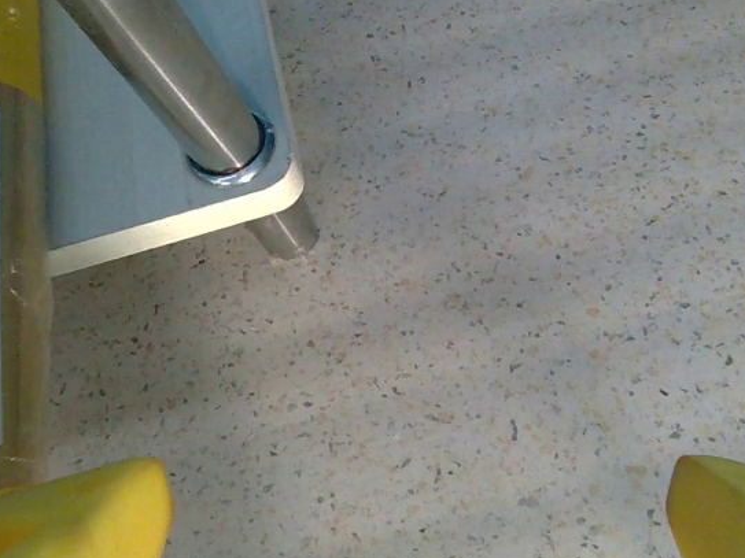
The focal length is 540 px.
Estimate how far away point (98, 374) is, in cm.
22.4
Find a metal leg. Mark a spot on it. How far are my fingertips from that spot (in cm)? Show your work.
Where the fingertips would meet: pixel (417, 485), depth: about 9.3 cm
Metal leg: pixel (287, 233), depth: about 22.1 cm
Forward = object depth - fingertip depth = 22.1 - 9.3 = 12.8 cm
Right of the fingertips: about -5.2 cm
Down from the fingertips: about -5.6 cm
Straight-line distance = sqrt(forward^2 + right^2 + down^2) = sqrt(12.8^2 + (-5.2)^2 + (-5.6)^2) = 14.9 cm
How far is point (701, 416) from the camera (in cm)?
19.7
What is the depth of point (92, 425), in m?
0.217
